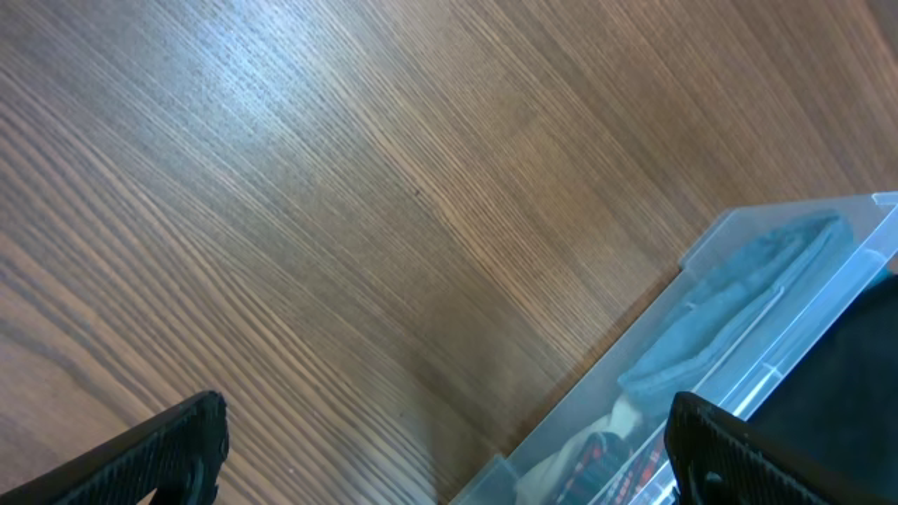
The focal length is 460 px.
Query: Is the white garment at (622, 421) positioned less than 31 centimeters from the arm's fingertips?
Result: Yep.
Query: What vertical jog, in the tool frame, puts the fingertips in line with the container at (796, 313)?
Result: Down by 5.4 centimeters.
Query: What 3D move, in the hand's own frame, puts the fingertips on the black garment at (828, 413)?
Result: Right by 21.8 centimeters, then down by 12.4 centimeters, then forward by 12.2 centimeters.
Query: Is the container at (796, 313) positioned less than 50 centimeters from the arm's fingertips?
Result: Yep.
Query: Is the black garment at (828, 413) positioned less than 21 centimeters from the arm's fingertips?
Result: Nope.
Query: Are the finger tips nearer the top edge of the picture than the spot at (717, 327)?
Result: Nope.
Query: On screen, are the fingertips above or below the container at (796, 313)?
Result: Below.
